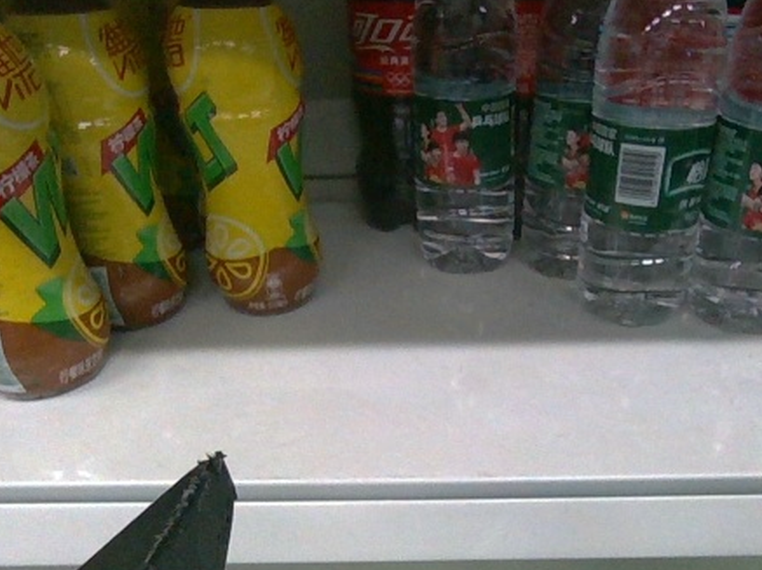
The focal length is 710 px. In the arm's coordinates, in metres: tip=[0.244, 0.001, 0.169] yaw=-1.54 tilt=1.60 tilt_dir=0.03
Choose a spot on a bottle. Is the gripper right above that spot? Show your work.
Bottle: pixel (659, 53)
Going straight down, the gripper lands: below the image
Gap right in the image ≈ 0.093 m
Gap up in the image ≈ 0.279 m
Image right, in the arm's axes = (cos(yaw), sin(yaw)) = (cos(-1.54), sin(-1.54)) = (0.031, -1.000)
Image up, in the arm's axes = (-sin(yaw), cos(yaw)) = (1.000, 0.031)
Move = gap right × image right + gap up × image up = 0.093 × (0.031, -1.000) + 0.279 × (1.000, 0.031) = (0.282, -0.084) m
New position = tip + move = (0.244, 0.001) + (0.282, -0.084) = (0.526, -0.083) m
Distance to move = √(0.282² + (-0.084)²) = 0.294 m
Lined up (within 0.02 m)? 0.294 ≥ 0.02, so no
